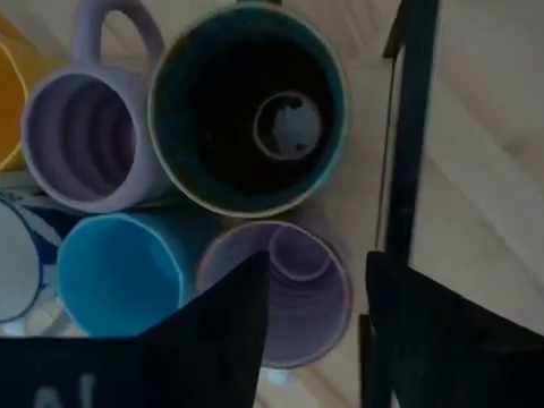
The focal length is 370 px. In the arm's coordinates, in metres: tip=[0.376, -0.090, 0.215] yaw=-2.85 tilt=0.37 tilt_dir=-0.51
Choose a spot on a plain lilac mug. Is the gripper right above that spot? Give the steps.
Plain lilac mug: pixel (294, 282)
Spot straight below the gripper: (364, 213)
Gap right in the image: about -0.046 m
Gap up in the image: about -0.046 m
Image right, in the arm's axes = (cos(yaw), sin(yaw)) = (cos(-2.85), sin(-2.85)) = (-0.958, -0.287)
Image up, in the arm's axes = (-sin(yaw), cos(yaw)) = (0.287, -0.958)
Move = gap right * image right + gap up * image up = -0.046 * (-0.958, -0.287) + (-0.046) * (0.287, -0.958) = (0.031, 0.057) m
Target = tip + move = (0.376, -0.090) + (0.031, 0.057) = (0.407, -0.033) m
Distance to move = sqrt(0.031^2 + 0.057^2) = 0.065 m
Lined up (within 0.02 m)? 0.065 >= 0.02, so no
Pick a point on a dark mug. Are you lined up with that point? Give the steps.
Dark mug: pixel (248, 108)
Spot straight below the gripper: (364, 213)
Gap right in the image: about -0.084 m
Gap up in the image: about 0.077 m
Image right, in the arm's axes = (cos(yaw), sin(yaw)) = (cos(-2.85), sin(-2.85)) = (-0.958, -0.287)
Image up, in the arm's axes = (-sin(yaw), cos(yaw)) = (0.287, -0.958)
Move = gap right * image right + gap up * image up = -0.084 * (-0.958, -0.287) + 0.077 * (0.287, -0.958) = (0.103, -0.050) m
Target = tip + move = (0.376, -0.090) + (0.103, -0.050) = (0.479, -0.140) m
Distance to move = sqrt(0.103^2 + (-0.050)^2) = 0.114 m
Lined up (within 0.02 m)? 0.114 >= 0.02, so no
